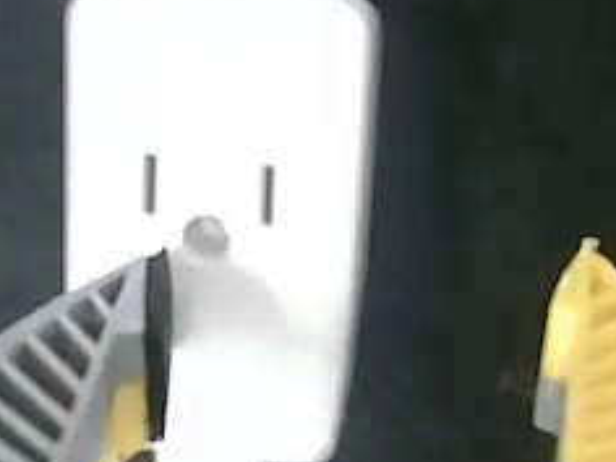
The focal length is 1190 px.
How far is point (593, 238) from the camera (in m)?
0.134
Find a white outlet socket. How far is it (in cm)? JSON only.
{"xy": [220, 97], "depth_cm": 12.7}
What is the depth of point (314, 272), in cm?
12.8
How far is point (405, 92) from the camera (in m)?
0.133
